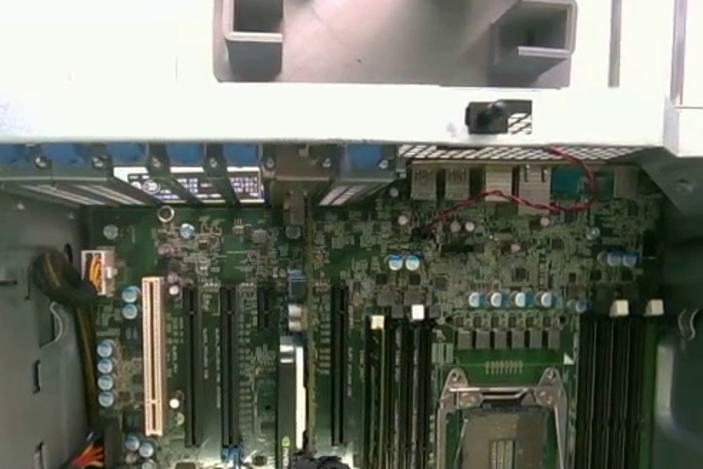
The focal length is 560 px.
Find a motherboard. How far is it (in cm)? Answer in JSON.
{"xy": [392, 335], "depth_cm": 31.2}
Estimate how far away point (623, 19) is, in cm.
33.1
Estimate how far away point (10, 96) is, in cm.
15.7
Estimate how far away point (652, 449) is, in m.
0.328
